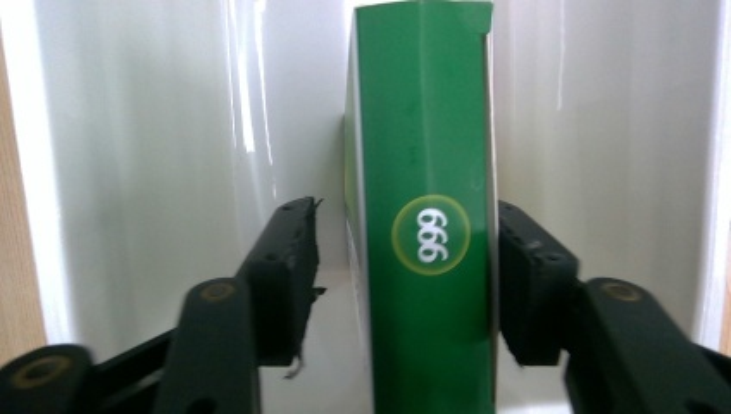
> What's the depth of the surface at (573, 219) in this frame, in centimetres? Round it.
23 cm
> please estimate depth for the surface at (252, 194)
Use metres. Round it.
0.22 m
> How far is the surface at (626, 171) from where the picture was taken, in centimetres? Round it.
23 cm
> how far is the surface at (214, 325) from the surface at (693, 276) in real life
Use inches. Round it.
11 in
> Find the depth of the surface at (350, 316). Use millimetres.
230 mm
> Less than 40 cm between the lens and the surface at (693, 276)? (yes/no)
Yes
